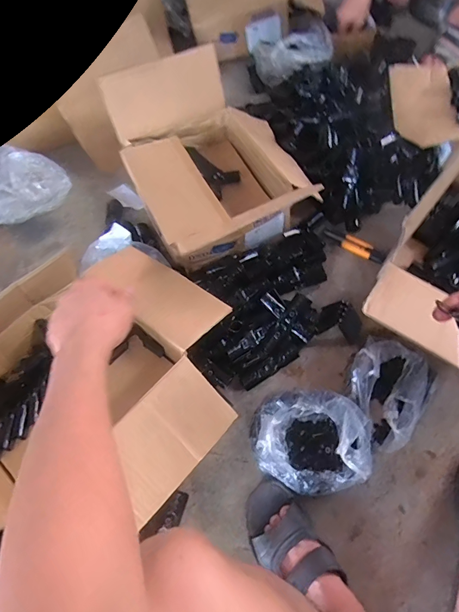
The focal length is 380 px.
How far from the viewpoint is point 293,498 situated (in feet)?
2.120

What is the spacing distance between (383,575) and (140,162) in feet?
3.096

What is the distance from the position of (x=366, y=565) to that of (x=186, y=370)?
44.2 centimetres

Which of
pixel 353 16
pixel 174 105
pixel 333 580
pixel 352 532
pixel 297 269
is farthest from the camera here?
pixel 353 16

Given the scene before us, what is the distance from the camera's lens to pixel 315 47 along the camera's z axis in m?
1.083

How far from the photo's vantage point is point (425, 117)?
89.7 cm

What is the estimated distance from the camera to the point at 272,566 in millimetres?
590

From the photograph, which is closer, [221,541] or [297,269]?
[221,541]

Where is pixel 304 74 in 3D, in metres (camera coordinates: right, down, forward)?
(0.218, -0.670, 1.089)

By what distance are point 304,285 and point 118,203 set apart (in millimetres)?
507

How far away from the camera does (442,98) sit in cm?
89.3

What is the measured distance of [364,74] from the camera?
984 mm

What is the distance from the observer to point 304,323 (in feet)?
2.616

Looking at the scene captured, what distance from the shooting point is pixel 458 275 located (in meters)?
0.764

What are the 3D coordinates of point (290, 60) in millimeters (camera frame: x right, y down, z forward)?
(177, -718, 1101)

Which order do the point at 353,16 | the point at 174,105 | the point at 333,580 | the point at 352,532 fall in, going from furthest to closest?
1. the point at 353,16
2. the point at 174,105
3. the point at 352,532
4. the point at 333,580

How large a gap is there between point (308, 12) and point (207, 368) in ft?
3.847

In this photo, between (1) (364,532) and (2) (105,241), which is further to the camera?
(2) (105,241)

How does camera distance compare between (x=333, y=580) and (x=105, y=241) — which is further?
(x=105, y=241)

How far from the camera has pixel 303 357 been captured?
776mm

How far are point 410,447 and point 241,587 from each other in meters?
0.518

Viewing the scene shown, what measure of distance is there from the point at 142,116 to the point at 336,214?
1.703ft

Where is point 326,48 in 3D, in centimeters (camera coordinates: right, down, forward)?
(28.8, -76.3, 111.6)
